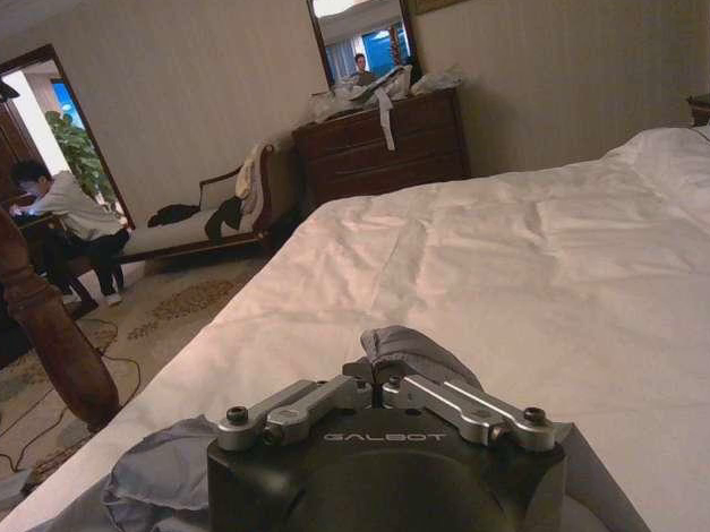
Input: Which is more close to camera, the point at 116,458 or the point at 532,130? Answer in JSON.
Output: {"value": "point at 116,458"}
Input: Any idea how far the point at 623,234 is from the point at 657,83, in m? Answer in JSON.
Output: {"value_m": 2.89}
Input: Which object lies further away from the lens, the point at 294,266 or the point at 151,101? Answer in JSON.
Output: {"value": "point at 151,101"}
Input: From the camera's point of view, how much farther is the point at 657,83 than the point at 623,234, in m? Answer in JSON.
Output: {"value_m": 2.15}
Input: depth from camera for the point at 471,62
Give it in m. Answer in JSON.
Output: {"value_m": 3.24}
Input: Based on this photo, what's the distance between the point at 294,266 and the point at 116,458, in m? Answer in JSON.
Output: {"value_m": 0.70}
